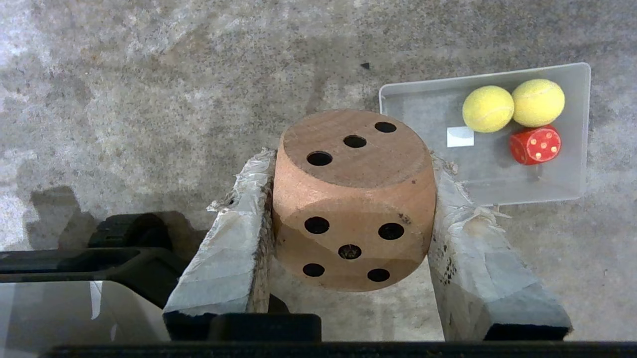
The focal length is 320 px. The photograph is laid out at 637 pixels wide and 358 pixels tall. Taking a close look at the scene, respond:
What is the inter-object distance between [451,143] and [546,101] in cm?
13.0

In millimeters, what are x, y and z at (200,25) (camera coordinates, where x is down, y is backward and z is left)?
(-244, -493, 183)

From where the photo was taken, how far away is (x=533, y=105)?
1.393 ft

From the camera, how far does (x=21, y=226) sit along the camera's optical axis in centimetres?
58.7

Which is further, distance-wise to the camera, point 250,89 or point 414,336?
point 414,336

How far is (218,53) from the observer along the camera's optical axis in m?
0.500

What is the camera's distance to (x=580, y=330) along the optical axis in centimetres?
56.0

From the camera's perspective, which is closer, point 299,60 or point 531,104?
point 531,104

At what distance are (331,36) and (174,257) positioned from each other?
1.245 ft

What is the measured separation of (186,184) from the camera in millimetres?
548

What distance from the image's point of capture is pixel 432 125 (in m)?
0.491

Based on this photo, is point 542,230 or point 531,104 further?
point 542,230

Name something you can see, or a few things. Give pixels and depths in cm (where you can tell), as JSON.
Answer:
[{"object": "clear box", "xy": [497, 183]}, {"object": "tan die", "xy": [353, 198]}, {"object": "red die", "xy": [535, 145], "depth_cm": 44.3}]

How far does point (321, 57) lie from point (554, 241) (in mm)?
482

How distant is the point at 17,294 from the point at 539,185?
26.05 inches

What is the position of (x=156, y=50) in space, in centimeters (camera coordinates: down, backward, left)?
(-21.0, -50.5, 25.8)

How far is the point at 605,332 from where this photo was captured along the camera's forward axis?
21.95 inches

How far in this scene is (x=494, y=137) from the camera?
488 millimetres
